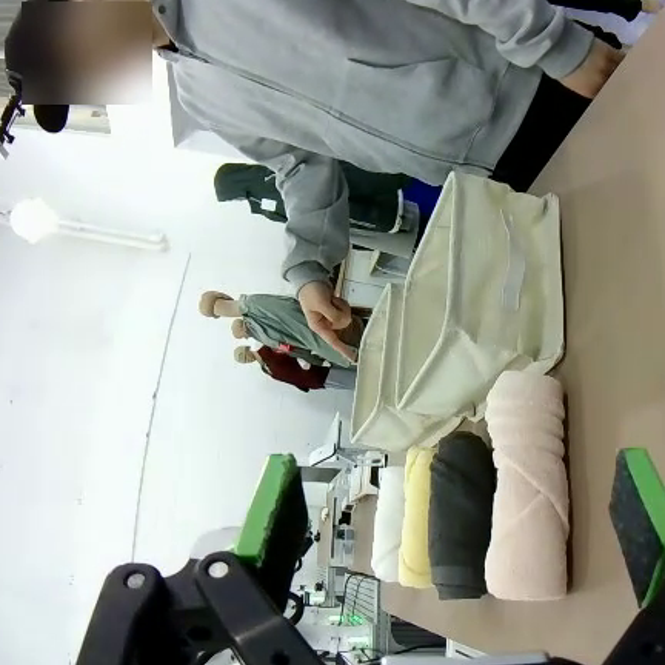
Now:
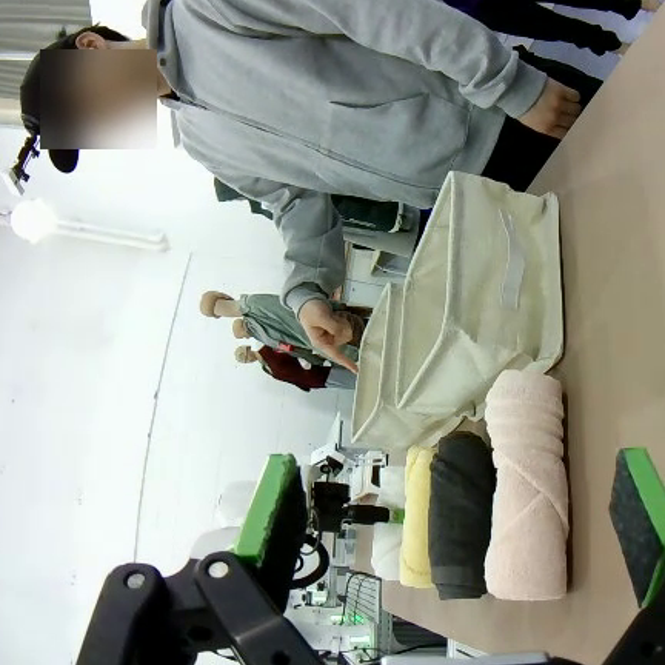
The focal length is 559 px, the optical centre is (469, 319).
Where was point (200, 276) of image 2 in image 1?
[200, 276]
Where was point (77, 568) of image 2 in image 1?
[76, 568]
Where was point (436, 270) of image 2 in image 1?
[437, 270]
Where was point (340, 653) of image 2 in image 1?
[339, 653]
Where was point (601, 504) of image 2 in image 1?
[601, 504]
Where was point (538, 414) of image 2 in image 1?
[538, 415]
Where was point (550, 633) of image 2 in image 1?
[550, 633]
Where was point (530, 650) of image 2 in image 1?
[529, 650]
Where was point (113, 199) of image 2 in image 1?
[112, 198]
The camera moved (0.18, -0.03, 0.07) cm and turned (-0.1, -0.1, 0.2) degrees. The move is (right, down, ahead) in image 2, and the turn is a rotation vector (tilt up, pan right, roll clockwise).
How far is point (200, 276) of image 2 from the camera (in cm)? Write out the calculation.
Match in image 1: (200, 276)
Lens distortion: too large to triangulate
Depth by eye ≈ 475.0 cm
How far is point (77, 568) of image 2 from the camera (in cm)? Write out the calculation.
Match in image 1: (76, 568)
Lens distortion: too large to triangulate
Depth by eye ≈ 340.9 cm
